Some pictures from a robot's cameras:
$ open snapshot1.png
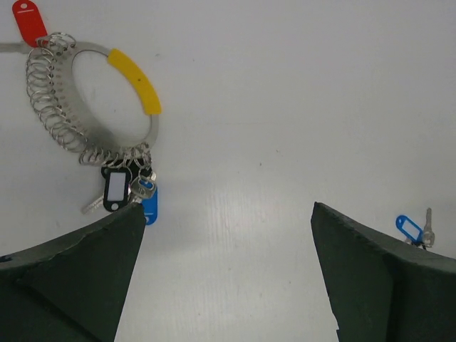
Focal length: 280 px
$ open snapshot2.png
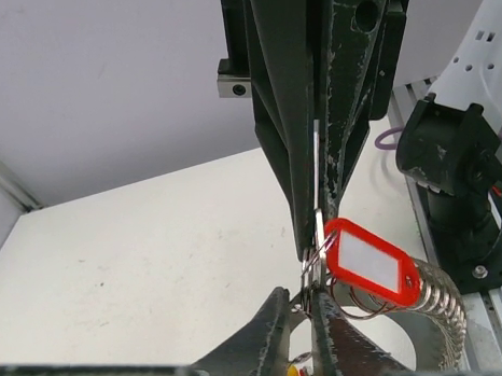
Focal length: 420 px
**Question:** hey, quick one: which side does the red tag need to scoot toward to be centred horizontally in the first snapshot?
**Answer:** right

